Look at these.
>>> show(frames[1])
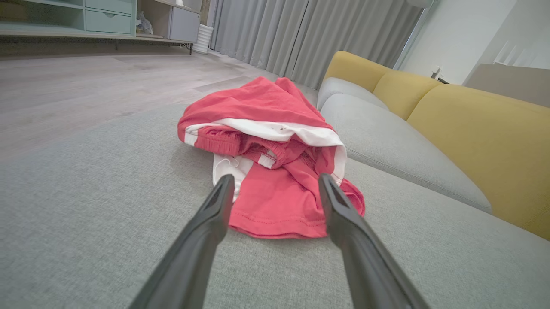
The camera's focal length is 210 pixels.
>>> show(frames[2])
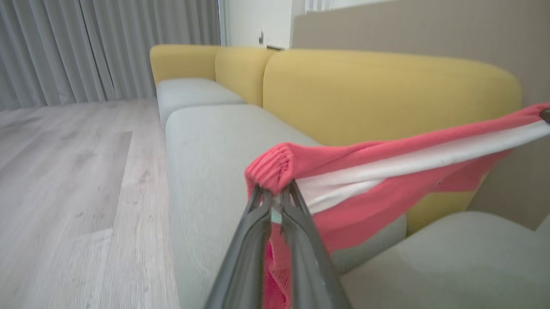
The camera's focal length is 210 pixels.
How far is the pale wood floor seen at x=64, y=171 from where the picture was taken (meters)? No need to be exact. approximately 1.2 metres
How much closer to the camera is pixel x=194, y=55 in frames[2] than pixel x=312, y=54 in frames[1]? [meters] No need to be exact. 1.2 metres
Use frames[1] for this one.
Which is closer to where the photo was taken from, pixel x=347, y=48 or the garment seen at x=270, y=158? the garment seen at x=270, y=158
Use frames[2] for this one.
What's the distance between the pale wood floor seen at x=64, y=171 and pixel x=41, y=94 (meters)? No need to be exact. approximately 2.1 metres
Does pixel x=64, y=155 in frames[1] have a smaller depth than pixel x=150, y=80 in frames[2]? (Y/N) Y
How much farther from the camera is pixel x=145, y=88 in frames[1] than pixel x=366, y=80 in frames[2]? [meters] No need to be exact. 0.7 metres
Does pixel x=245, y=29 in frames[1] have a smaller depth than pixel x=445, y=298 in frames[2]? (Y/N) N
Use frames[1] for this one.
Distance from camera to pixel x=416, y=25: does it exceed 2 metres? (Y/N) Y
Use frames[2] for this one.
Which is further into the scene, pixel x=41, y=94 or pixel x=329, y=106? pixel x=41, y=94
